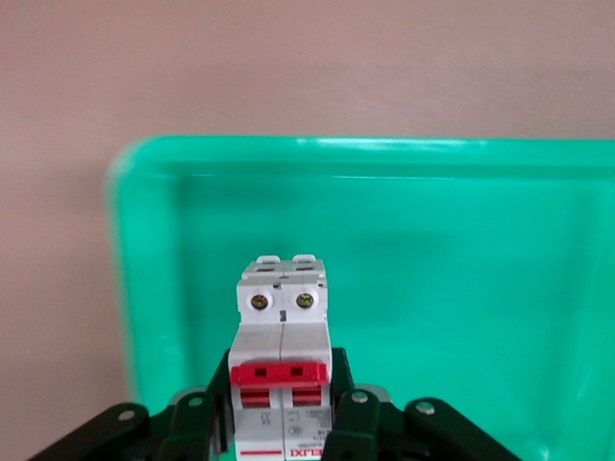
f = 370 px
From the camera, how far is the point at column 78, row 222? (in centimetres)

24.7

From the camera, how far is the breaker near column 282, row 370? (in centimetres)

12.8

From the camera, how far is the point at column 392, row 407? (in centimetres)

11.9

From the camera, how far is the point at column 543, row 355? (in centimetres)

26.1

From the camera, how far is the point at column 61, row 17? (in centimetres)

21.6

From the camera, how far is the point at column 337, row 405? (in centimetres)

12.0

